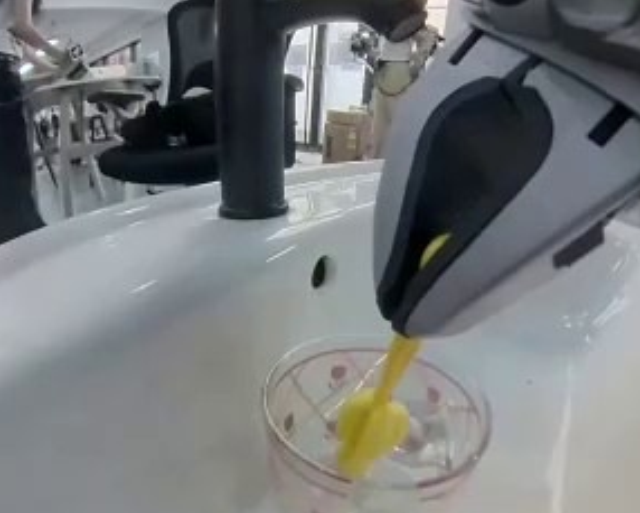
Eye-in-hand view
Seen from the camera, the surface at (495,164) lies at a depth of 112 mm.
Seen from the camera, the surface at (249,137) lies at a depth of 200 mm.
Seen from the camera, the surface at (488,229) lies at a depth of 93 mm.
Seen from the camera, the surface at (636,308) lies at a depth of 218 mm.
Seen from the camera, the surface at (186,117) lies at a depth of 1080 mm.
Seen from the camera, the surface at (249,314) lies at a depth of 161 mm.
